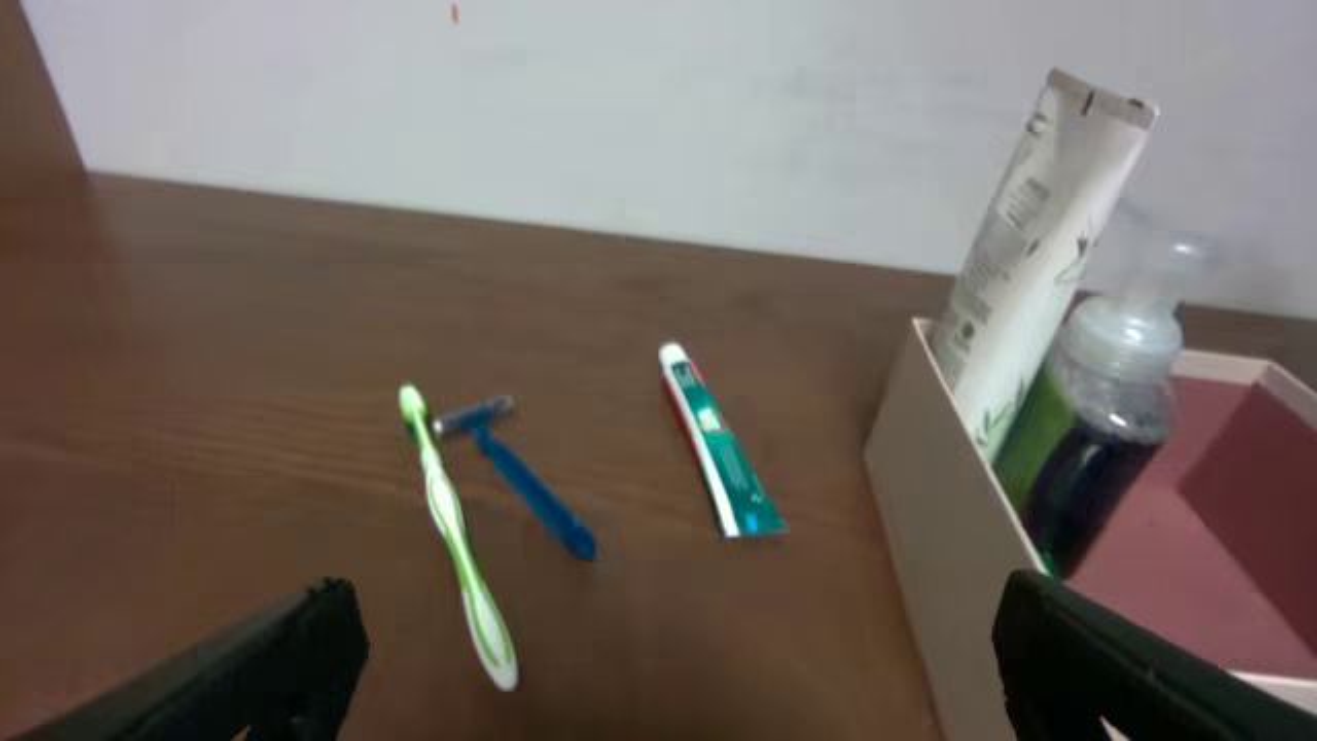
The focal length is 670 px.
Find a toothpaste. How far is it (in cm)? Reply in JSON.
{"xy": [1091, 124], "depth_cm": 24.2}
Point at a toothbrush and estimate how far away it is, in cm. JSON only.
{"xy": [486, 626], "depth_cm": 25.7}
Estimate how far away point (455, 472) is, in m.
0.341
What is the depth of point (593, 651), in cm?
26.6
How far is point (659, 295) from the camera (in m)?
0.523
